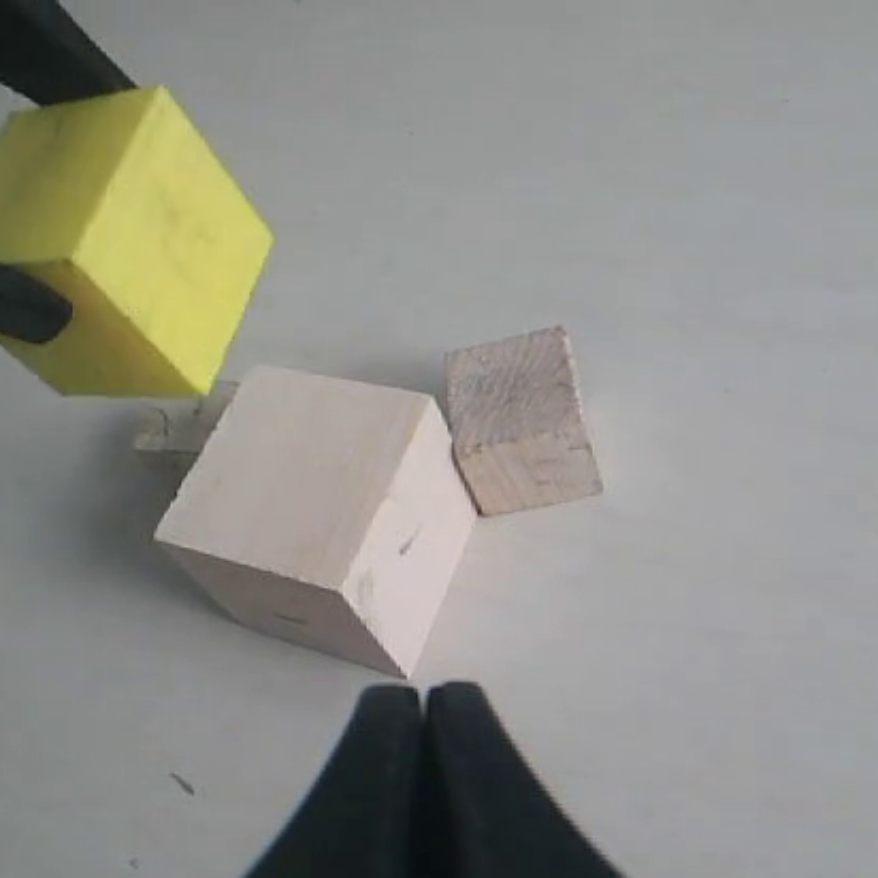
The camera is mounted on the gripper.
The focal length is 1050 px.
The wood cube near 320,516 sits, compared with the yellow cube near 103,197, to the right in the photo.
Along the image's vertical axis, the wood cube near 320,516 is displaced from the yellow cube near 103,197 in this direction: down.
